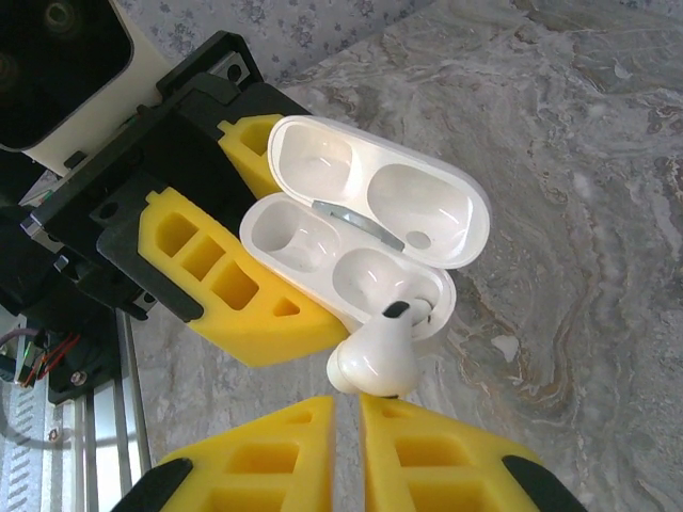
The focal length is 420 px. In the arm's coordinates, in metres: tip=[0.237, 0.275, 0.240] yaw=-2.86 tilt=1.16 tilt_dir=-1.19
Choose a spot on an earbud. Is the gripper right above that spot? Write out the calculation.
Earbud: pixel (374, 352)
Going straight down, the gripper lands at: (348, 413)
Offset right in the image ≈ 0.009 m
Offset up in the image ≈ 0.006 m
Image right, in the arm's axes = (cos(yaw), sin(yaw)) = (cos(-2.86), sin(-2.86)) = (-0.961, -0.278)
Image up, in the arm's axes = (-sin(yaw), cos(yaw)) = (0.278, -0.961)
Move = offset right × image right + offset up × image up = 0.009 × (-0.961, -0.278) + 0.006 × (0.278, -0.961) = (-0.007, -0.008) m
Goal = tip + move = (0.237, 0.275) + (-0.007, -0.008) = (0.230, 0.267) m
Distance to move = √((-0.007)² + (-0.008)²) = 0.011 m
Lined up (within 0.02 m)? 0.011 < 0.02, so yes
